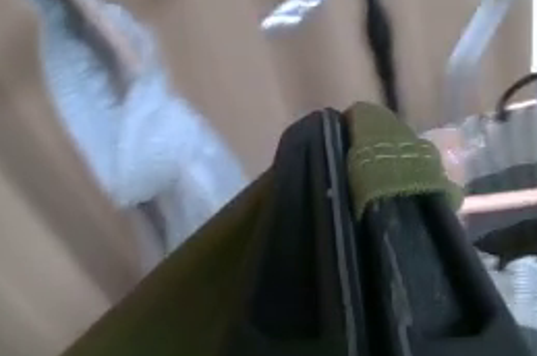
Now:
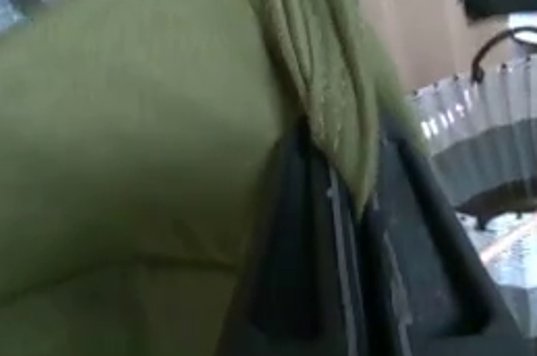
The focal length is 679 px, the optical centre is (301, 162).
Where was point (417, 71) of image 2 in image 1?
[442, 104]
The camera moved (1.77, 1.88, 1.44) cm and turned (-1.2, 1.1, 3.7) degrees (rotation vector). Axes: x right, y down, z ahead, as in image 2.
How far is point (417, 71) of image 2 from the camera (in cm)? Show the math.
Same point in image 1: (442, 104)
Lens distortion: small
Without the rotation = (442, 104) rotated by (1.2, -1.1, -3.7) degrees = (424, 81)
Disparity in y = 81 - 71 = 10 px
Pixels from centre = 81 - 162 = -81 px
Depth = (focal length * move down - pixels from centre * move ahead) / disparity = (679 * 1.88 - (-81) * 1.44) / 10 = (1276.52 - (-116.64)) / 10 = 1393.16 / 10 = 139.3 cm
